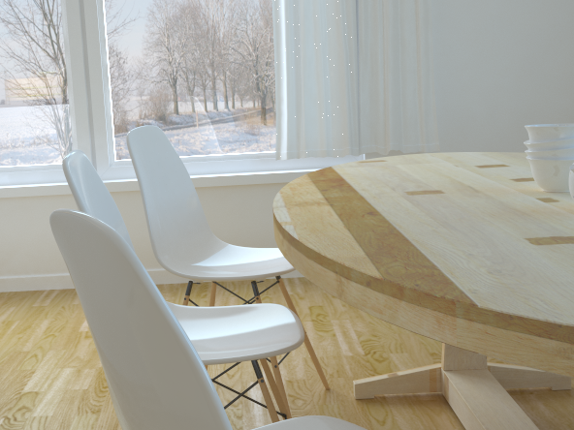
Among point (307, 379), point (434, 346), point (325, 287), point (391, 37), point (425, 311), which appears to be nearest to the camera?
point (425, 311)

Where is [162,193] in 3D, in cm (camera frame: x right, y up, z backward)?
(-39, 7, -270)

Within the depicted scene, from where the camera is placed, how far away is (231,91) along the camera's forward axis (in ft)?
14.2

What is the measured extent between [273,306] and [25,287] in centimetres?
256

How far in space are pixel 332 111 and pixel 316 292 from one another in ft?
2.86

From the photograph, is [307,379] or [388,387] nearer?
[388,387]

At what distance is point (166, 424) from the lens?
98cm

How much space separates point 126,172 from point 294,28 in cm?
110

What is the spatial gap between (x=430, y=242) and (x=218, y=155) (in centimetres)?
285

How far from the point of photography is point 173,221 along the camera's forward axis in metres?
2.72

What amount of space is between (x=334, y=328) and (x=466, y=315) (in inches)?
92.4

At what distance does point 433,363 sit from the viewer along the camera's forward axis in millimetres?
3076

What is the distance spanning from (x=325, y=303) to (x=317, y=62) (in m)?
1.15

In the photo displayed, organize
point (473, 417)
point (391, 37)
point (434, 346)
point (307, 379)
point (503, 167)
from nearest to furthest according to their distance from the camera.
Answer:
point (473, 417), point (503, 167), point (307, 379), point (434, 346), point (391, 37)

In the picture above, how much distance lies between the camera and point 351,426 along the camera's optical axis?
4.61 feet

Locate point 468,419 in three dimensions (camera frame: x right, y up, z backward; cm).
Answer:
(50, -57, -245)

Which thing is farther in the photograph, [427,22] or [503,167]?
[427,22]

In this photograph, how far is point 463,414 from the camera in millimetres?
2505

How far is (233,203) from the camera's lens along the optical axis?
4319 mm

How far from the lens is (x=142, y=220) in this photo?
4301 millimetres

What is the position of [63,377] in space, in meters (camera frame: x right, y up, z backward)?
(-0.80, -0.59, -3.04)

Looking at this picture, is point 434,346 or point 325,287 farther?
point 434,346

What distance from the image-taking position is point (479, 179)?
2.37 meters
